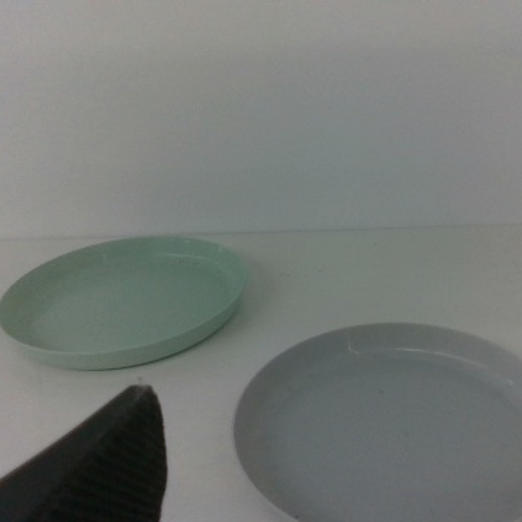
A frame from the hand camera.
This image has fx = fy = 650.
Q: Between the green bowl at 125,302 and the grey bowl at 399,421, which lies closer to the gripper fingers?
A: grey bowl
